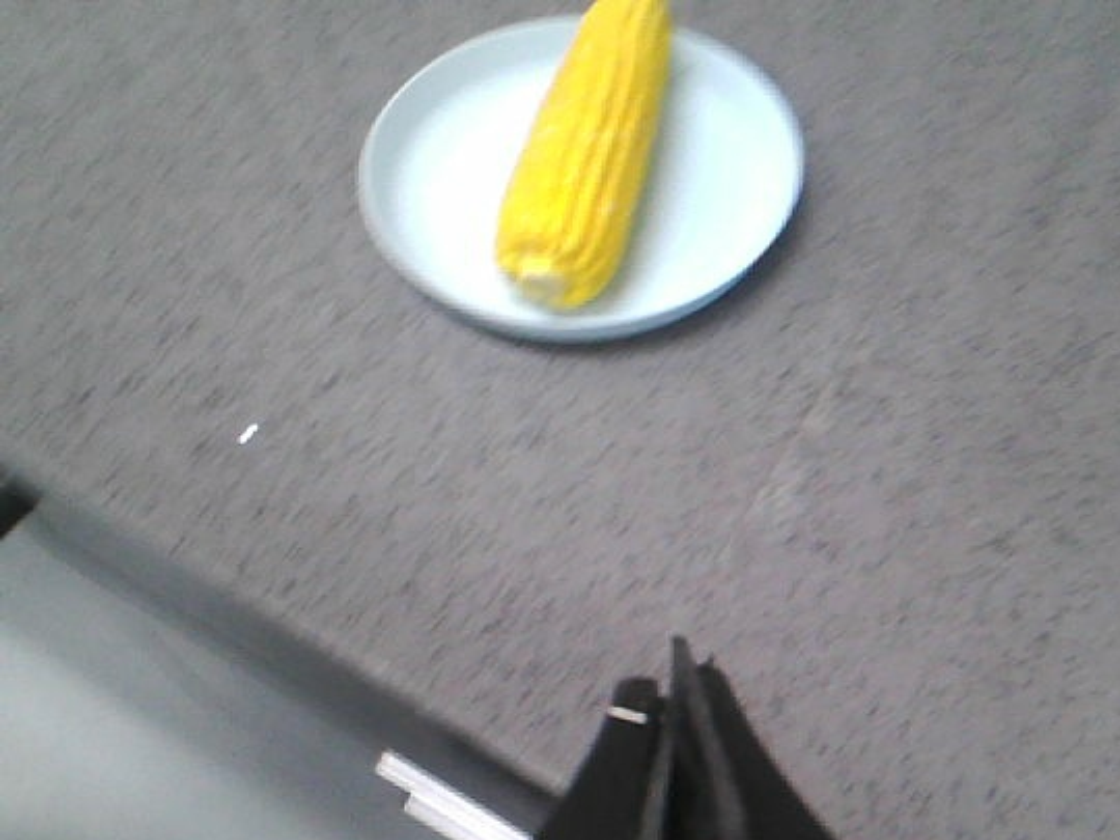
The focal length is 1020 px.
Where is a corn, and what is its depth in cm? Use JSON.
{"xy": [577, 177], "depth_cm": 39.1}
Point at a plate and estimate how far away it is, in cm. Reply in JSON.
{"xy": [444, 144], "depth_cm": 46.2}
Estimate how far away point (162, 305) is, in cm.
41.4
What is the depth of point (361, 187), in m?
0.426
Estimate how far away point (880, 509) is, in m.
0.369
